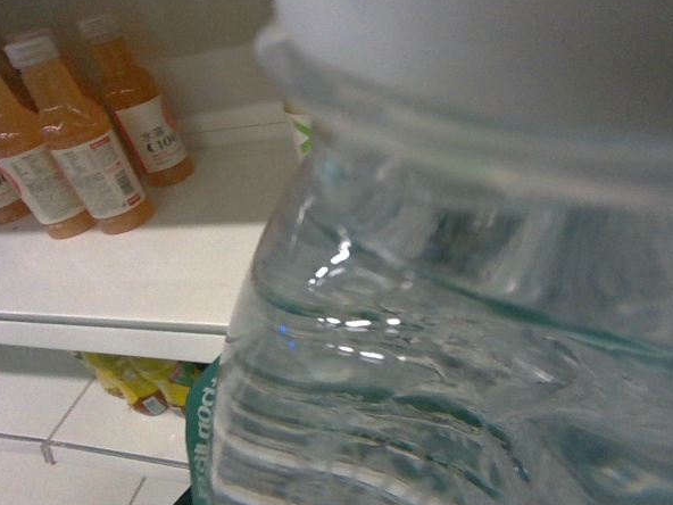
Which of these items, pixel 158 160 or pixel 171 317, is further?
pixel 158 160

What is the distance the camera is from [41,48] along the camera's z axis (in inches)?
17.44

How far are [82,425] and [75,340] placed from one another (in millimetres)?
382

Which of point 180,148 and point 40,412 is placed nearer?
point 180,148

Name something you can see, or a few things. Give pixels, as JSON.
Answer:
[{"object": "water bottle", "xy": [454, 328]}]

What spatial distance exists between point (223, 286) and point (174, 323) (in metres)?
0.052

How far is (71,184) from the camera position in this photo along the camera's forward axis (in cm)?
52.5

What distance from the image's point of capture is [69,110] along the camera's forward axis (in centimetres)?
45.8

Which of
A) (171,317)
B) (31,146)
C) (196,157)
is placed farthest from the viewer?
(196,157)

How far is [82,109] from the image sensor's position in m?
0.463

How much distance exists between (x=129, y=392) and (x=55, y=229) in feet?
0.869

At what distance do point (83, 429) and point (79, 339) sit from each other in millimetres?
384

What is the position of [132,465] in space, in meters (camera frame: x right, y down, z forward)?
(-0.300, 0.315, 0.660)

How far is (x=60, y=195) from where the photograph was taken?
1.698 ft

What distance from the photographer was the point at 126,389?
65.4 centimetres

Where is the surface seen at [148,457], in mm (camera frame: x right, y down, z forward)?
(-273, 299, 650)

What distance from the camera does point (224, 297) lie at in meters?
0.391

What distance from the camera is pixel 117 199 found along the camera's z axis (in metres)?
0.504
